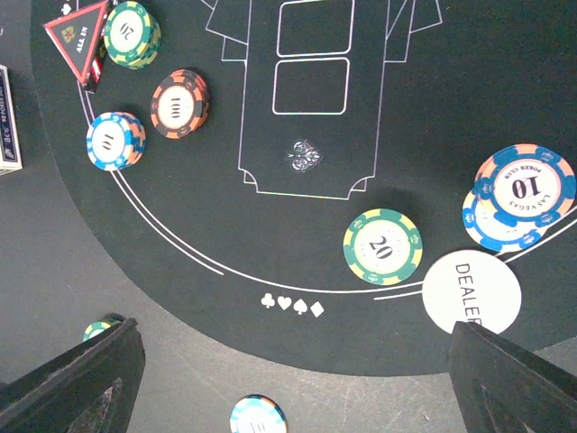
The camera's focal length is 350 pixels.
**How far must the fingertips go to be at the green chip at (x=381, y=243), in cm? Roughly is fine.**
10cm

